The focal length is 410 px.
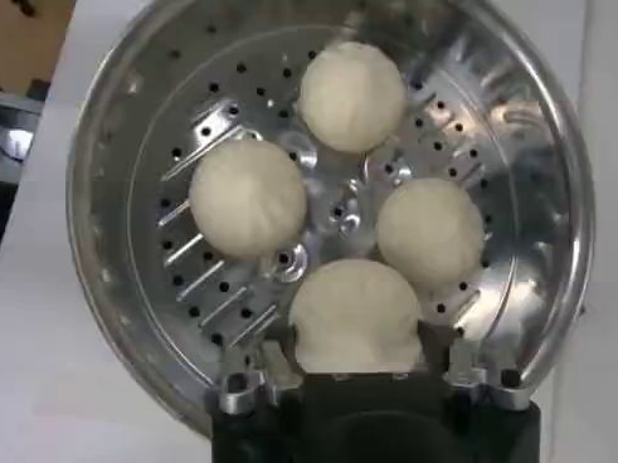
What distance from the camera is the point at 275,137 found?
0.298m

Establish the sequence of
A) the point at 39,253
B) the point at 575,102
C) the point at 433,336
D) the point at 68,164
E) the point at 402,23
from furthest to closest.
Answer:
the point at 575,102
the point at 39,253
the point at 402,23
the point at 68,164
the point at 433,336

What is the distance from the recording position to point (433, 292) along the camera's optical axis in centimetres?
28.8

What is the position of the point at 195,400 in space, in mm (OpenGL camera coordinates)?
(-55, -83, -204)

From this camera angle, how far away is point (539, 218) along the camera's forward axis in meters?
0.259

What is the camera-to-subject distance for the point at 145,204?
0.279 meters

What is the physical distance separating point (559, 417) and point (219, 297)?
1.314ft

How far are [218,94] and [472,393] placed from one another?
256 mm

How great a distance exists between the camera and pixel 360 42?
1.022 feet

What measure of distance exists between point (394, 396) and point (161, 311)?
184 millimetres

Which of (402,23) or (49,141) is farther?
(49,141)

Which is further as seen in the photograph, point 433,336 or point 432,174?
point 432,174

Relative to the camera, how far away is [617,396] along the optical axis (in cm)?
43.4

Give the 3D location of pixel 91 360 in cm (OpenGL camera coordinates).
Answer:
(-20.5, -12.2, -39.9)

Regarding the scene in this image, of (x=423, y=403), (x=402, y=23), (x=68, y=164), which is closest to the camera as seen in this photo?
(x=423, y=403)

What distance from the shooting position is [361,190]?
0.298 meters

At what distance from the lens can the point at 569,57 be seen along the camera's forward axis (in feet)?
1.646

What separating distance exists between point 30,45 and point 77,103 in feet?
3.109

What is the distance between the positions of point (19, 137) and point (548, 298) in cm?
109.0

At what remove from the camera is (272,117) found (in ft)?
0.985

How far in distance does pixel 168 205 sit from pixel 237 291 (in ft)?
0.241

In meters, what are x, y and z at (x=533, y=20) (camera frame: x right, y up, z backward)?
(0.287, 0.270, -0.504)

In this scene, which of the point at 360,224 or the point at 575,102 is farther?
the point at 575,102
